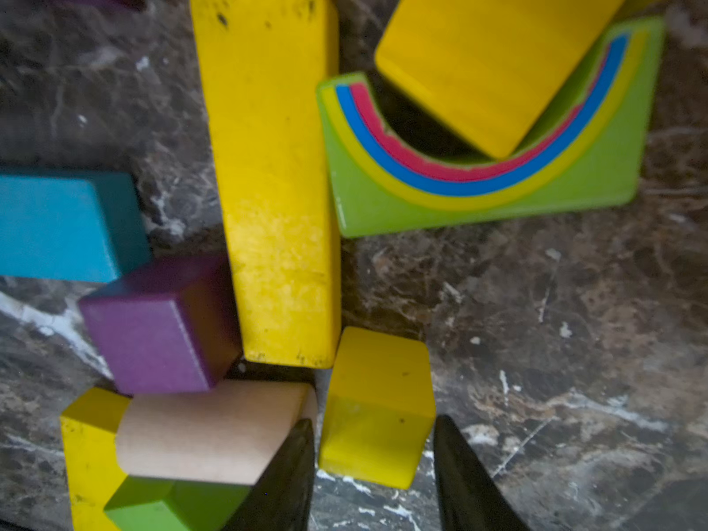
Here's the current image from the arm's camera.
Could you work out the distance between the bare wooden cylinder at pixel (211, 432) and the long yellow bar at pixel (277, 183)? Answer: 7.7 cm.
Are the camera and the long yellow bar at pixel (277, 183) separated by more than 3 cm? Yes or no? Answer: Yes.
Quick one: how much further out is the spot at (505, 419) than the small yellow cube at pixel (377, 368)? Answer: 2.3 cm.
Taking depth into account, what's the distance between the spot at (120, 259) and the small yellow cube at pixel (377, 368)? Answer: 8.3 cm.
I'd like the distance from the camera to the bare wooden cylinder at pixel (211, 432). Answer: 9.9 cm.
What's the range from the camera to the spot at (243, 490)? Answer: 14.3 cm.
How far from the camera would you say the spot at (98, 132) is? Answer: 9.3 cm.
